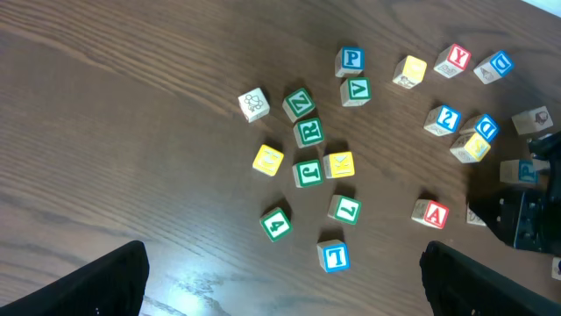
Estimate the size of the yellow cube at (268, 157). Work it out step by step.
Actual span: about 3.1 cm
Edges: (262, 172), (273, 149)
Span in the image = sqrt((273 - 262)^2 + (172 - 149)^2) = 25 px
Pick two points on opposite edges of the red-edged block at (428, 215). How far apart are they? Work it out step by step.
Actual span: about 3.2 cm
Edges: (426, 224), (434, 201)
Span in the image = sqrt((434 - 426)^2 + (224 - 201)^2) = 24 px
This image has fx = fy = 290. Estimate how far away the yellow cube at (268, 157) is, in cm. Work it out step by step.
Depth = focal length * actual span / span in the image = 290 * 3.1 / 25 = 36.0 cm
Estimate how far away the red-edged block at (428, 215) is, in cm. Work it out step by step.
Depth = focal length * actual span / span in the image = 290 * 3.2 / 24 = 38.7 cm
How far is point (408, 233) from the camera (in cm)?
39.3
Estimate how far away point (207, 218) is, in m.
0.364
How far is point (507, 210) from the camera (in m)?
0.313
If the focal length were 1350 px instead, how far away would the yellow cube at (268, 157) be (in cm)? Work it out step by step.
Depth = focal length * actual span / span in the image = 1350 * 3.1 / 25 = 167.4 cm
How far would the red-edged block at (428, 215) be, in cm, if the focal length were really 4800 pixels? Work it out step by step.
Depth = focal length * actual span / span in the image = 4800 * 3.2 / 24 = 640.0 cm
